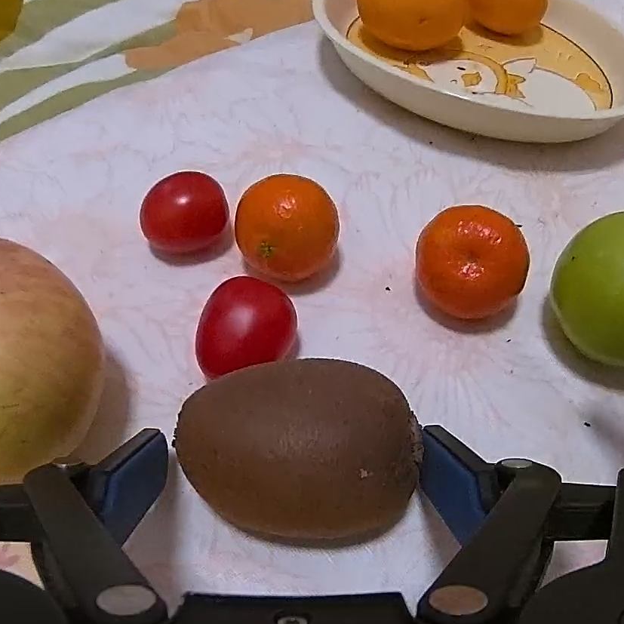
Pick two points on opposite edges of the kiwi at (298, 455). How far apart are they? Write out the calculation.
Real span ≈ 4.7 cm
Opposite edges: (298, 359), (298, 539)
Span in the image = 539 - 359 = 180 px
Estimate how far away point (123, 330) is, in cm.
19.3
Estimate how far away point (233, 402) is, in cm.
14.0
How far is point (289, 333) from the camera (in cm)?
17.5
